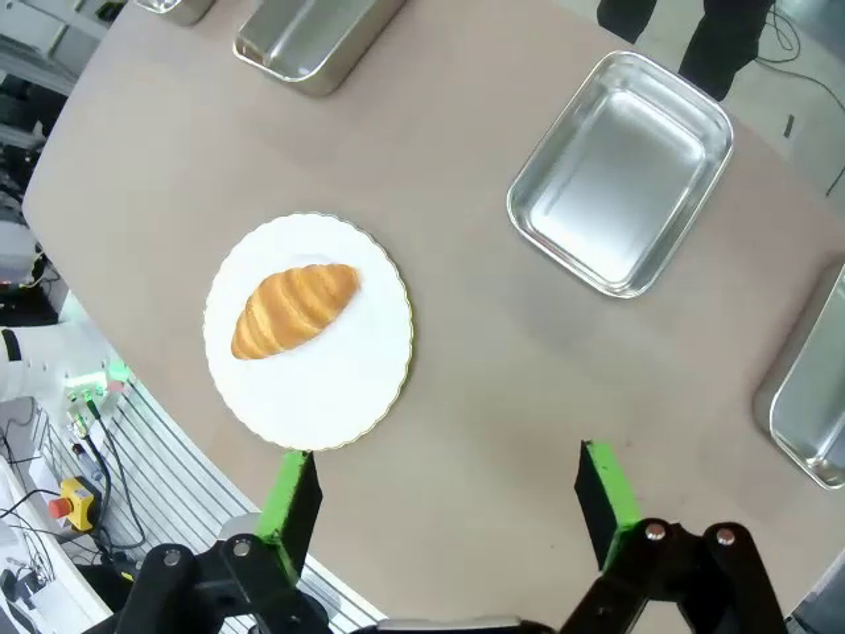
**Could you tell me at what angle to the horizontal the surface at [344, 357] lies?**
6 degrees

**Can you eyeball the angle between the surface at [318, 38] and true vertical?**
85 degrees

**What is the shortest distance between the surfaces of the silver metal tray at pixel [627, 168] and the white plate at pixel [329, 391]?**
0.106 m

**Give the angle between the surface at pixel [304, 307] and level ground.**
19 degrees

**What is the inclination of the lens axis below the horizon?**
77 degrees

